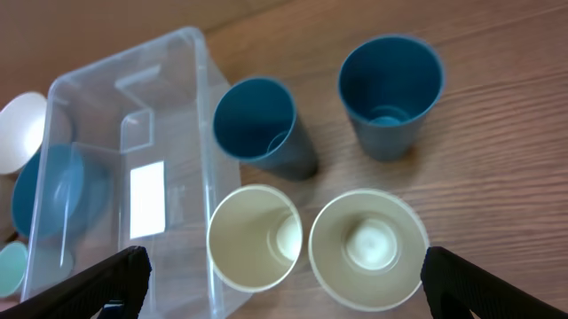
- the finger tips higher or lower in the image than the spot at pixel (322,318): higher
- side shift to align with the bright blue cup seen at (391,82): 12.5 cm to the right
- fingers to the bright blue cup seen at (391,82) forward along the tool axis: 26.6 cm
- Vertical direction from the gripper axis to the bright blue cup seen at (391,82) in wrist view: up
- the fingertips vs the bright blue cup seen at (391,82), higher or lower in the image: lower
